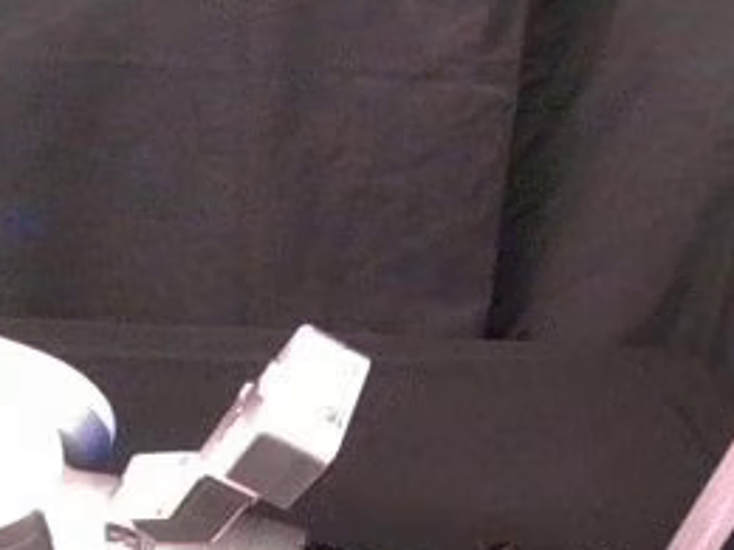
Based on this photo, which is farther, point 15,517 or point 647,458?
point 647,458

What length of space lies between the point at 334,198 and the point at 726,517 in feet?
1.326

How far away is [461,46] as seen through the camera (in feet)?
2.516

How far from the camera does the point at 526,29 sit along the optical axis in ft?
2.532

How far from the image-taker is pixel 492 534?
2.202 feet

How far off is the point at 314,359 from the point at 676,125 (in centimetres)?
55.8

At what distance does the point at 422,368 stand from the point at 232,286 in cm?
15.7

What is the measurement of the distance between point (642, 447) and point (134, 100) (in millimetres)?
427

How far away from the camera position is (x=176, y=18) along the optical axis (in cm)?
76.2

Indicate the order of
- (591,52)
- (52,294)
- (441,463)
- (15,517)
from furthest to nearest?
1. (52,294)
2. (591,52)
3. (441,463)
4. (15,517)

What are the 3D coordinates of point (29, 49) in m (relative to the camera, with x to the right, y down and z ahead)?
(-0.222, -0.149, 0.773)

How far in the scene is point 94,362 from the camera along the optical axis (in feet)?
2.630

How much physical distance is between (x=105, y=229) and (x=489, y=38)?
31.1 centimetres

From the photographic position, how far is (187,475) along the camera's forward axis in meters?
0.379

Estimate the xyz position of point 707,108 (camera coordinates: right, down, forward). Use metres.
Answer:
(0.248, -0.121, 0.802)

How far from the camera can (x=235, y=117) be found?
0.793 m

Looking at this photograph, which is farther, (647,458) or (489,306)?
(489,306)

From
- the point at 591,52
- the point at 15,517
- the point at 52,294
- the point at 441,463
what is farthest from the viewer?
the point at 52,294

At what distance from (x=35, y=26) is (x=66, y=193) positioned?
118 mm

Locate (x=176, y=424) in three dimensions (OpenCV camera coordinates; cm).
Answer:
(-12.5, 10.0, 74.5)

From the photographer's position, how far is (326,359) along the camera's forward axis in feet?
1.076

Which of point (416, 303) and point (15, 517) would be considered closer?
point (15, 517)

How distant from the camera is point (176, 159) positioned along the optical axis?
809 millimetres
